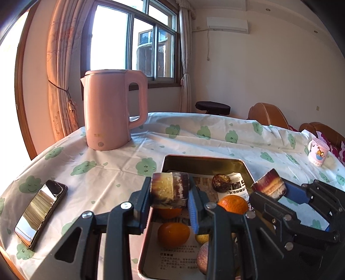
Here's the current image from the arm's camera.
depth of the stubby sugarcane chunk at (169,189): 9.6 cm
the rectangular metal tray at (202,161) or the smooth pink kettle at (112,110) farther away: the smooth pink kettle
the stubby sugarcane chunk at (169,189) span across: 2.9 cm
